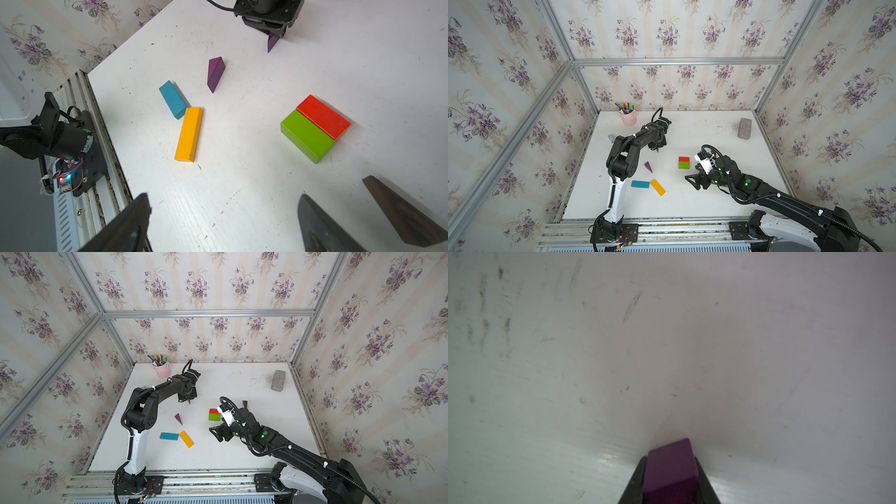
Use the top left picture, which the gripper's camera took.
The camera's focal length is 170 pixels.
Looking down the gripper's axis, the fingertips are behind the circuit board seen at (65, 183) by 166 mm.
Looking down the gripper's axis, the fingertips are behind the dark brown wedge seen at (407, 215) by 39 mm.
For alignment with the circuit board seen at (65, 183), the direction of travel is left.
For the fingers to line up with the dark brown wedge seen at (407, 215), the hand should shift 175 mm right.
